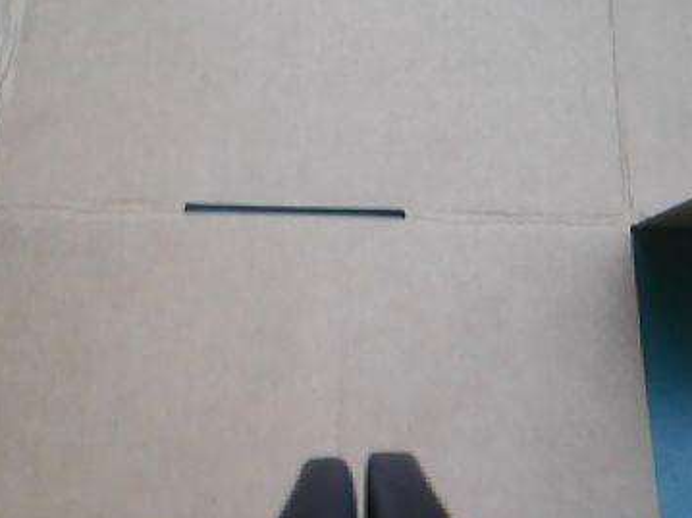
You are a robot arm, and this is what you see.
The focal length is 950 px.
Please estimate how far the surface at (521, 122) lies from the surface at (407, 145).
=> 32mm
Q: distance between the surface at (78, 482) and the surface at (110, 380)?
=> 25mm
Estimate depth: the surface at (110, 380).
=> 228mm
Need depth of the surface at (638, 187) from the camera.
=> 253mm
the depth at the surface at (78, 482)?
=> 218mm
From the camera, how far is the surface at (407, 145)?
=> 256mm
Depth ordering question: the surface at (220, 461) in front of the surface at (608, 97) relative to the camera?
=> Yes
